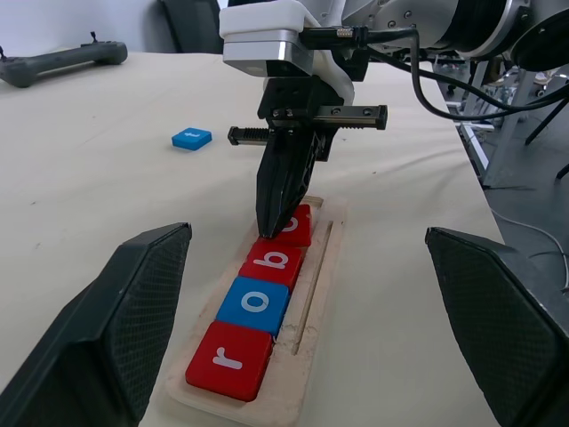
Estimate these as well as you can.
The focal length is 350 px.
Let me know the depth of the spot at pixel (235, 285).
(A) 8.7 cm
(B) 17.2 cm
B
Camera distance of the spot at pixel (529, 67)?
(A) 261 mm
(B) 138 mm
A
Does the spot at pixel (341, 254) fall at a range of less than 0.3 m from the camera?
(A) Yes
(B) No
A
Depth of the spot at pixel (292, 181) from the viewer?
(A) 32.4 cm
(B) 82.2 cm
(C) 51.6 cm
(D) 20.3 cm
D
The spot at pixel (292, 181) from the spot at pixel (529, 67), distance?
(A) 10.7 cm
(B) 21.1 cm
B
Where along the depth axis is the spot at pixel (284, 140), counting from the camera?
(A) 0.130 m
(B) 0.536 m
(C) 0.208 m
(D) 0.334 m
C
